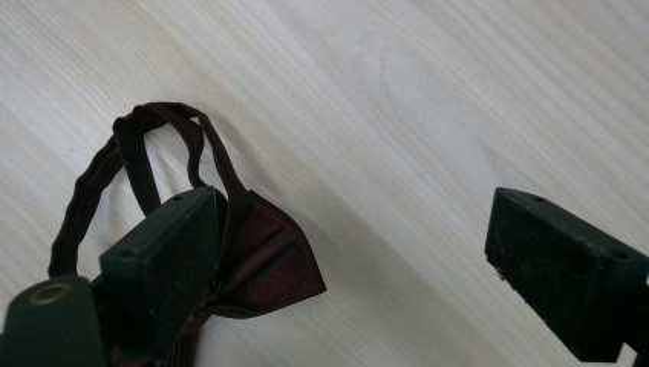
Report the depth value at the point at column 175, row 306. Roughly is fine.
72 millimeters.

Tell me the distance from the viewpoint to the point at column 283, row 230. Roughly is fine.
145 millimeters.

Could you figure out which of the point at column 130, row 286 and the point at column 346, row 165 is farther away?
The point at column 346, row 165.

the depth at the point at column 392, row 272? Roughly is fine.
163 millimeters.

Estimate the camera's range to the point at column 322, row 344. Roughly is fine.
161 millimeters.

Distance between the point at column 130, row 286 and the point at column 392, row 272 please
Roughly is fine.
126 millimeters.

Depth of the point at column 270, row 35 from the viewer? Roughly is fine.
166 millimeters.

